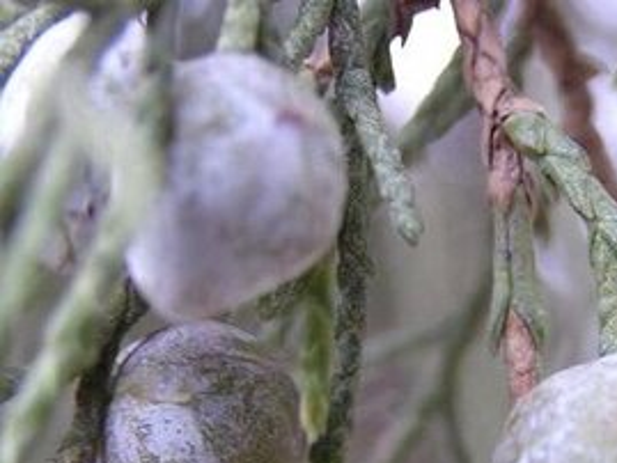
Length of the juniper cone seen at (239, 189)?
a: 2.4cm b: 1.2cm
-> b
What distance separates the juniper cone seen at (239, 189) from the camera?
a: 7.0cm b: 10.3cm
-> b
